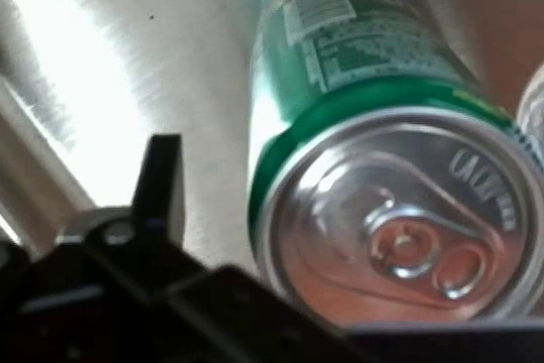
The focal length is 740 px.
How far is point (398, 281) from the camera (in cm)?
14.0
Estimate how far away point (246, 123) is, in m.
0.229
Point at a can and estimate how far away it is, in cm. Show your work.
Pixel: (403, 226)
Edge pixels: (251, 153), (530, 144)
Size in the image = √((530 − 251)² + (153 − 144)²) = 279 px
Physical size ≈ 5.0 cm
Depth = focal length × physical size ÷ size in the image = 740 × 5.0 ÷ 279 = 13.3 cm
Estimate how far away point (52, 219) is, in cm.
22.6
